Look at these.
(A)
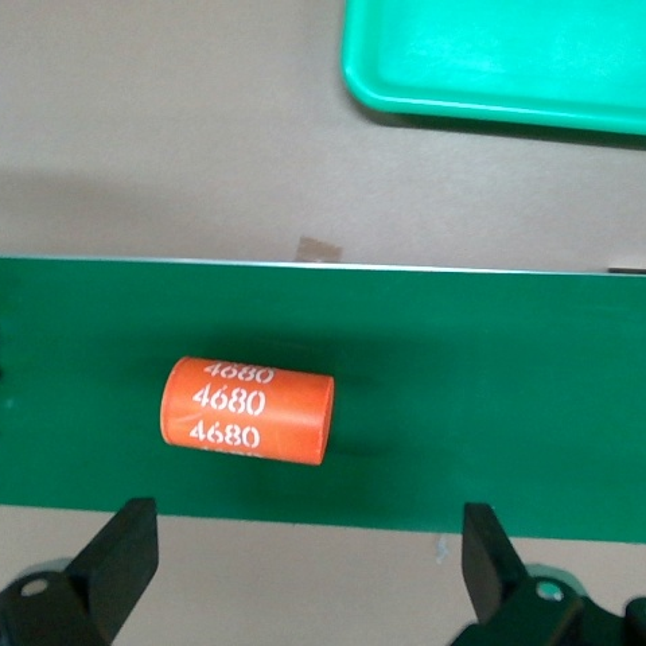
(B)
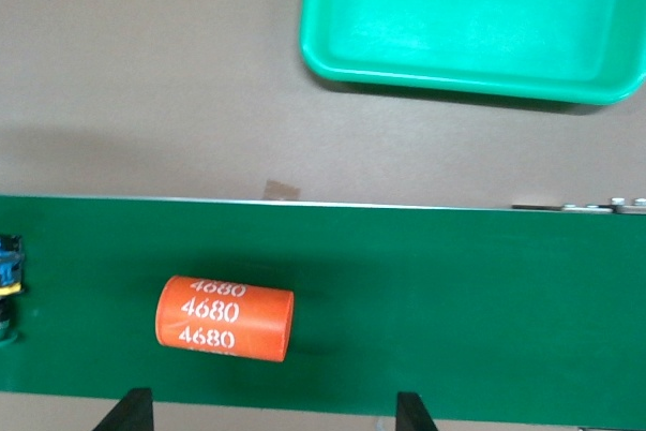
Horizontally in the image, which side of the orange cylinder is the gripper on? right
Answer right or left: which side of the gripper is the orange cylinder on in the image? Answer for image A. left
